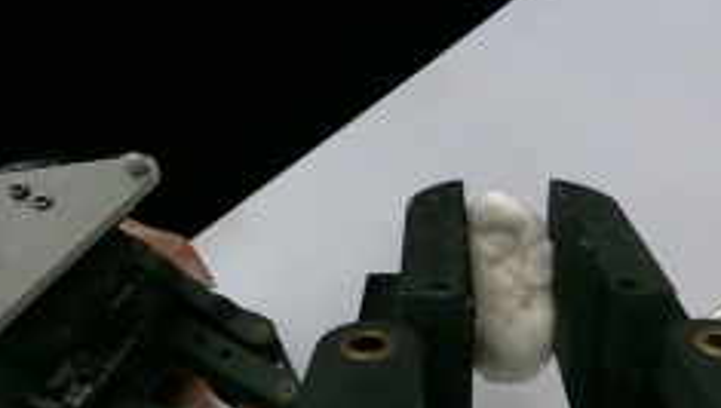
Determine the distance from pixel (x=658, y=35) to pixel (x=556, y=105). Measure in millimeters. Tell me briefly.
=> About 70 mm.
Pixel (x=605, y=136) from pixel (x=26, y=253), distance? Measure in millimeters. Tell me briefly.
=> Estimated: 258 mm.
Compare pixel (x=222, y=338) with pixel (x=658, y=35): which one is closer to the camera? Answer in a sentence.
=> That's pixel (x=222, y=338).
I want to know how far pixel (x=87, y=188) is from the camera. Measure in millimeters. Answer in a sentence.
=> It's roughly 184 mm from the lens.
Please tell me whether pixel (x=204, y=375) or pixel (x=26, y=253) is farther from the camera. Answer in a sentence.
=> That's pixel (x=204, y=375).
